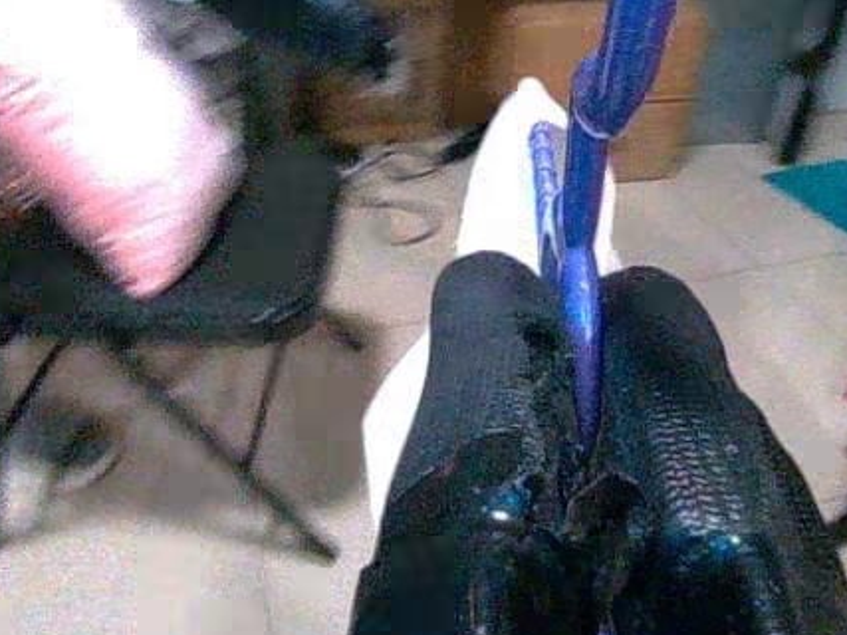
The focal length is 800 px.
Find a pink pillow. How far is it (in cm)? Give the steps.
Pixel: (48, 60)
Edges: (22, 168), (154, 48)
Size in the image = sqrt((154 - 22)**2 + (168 - 48)**2) = 178 px
Real size ~ 18.5 cm
Distance from the camera = focal length * real size / size in the image = 800 * 18.5 / 178 = 83.1 cm
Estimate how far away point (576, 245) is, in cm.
8.8
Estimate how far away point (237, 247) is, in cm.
95.1
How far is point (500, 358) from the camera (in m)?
0.073
